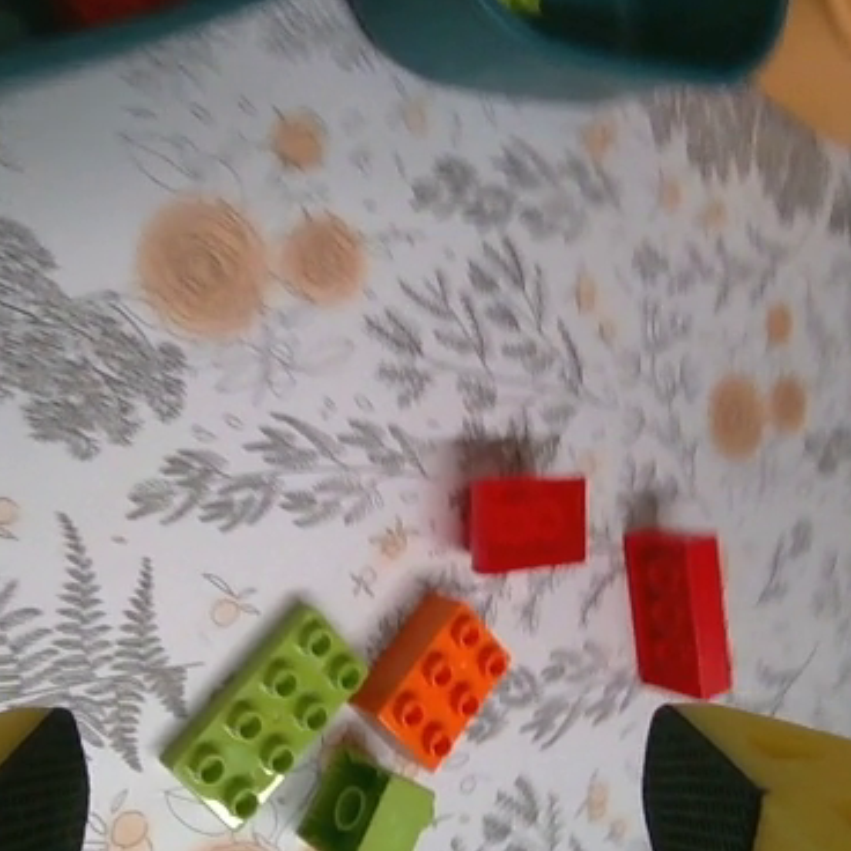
**Scanning the image column by column from left to right, which do you reach first, the separate orange lego at pixel (445, 660) or the red lego at pixel (676, 590)?**
The separate orange lego.

**If the red lego at pixel (676, 590) tows the separate orange lego at pixel (445, 660) behind it, which way is the pair heading in the image, left or right?**
Right.

